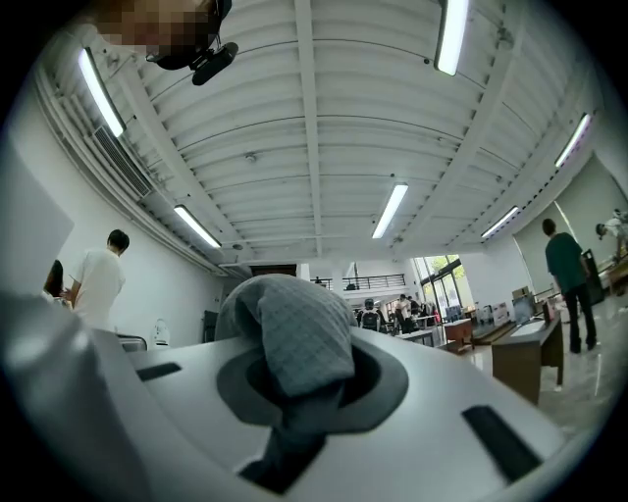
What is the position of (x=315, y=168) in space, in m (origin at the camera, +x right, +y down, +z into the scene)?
(-0.030, -0.931, 1.540)

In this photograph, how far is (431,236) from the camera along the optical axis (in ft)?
10.62

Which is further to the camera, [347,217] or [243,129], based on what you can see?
[347,217]

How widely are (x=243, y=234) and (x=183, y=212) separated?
135.8 cm

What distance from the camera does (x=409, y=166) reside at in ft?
5.38

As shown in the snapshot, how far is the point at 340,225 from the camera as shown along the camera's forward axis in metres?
2.81

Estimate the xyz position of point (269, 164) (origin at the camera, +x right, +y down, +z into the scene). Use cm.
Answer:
(-60.3, -107.1, 163.0)

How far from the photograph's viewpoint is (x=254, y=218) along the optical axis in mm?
2519

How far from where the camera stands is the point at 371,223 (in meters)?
2.78

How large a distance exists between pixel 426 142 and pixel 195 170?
298.2 centimetres

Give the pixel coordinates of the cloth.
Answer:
(295,338)

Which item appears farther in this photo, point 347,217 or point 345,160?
point 347,217

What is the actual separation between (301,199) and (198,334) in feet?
14.24

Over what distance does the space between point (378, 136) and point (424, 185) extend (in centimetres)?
116.7

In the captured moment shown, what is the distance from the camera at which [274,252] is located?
11.942 feet

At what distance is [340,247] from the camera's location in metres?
3.64

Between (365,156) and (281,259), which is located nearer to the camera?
(365,156)

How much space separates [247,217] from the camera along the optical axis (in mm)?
2472
